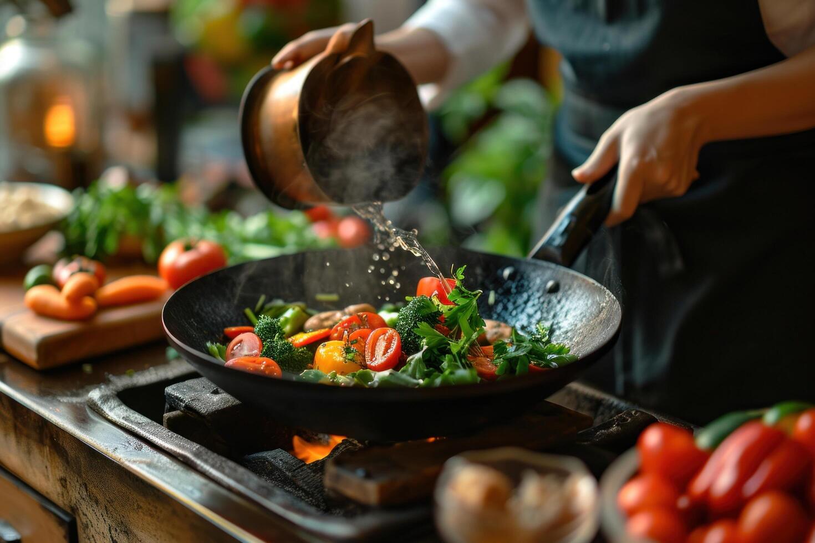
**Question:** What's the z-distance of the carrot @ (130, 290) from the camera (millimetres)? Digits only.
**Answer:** 1158

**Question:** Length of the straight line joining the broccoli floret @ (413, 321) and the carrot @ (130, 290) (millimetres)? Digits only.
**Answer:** 386

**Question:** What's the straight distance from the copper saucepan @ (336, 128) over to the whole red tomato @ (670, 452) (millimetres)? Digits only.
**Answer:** 431

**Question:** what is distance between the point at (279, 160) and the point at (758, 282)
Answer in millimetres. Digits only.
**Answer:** 450

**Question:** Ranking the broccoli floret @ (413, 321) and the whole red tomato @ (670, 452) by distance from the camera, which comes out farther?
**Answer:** broccoli floret

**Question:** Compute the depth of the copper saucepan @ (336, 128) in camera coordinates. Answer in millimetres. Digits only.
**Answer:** 995

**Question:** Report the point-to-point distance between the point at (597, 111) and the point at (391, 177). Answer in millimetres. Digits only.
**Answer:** 233

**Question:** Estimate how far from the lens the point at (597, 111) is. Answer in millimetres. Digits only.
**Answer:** 1143

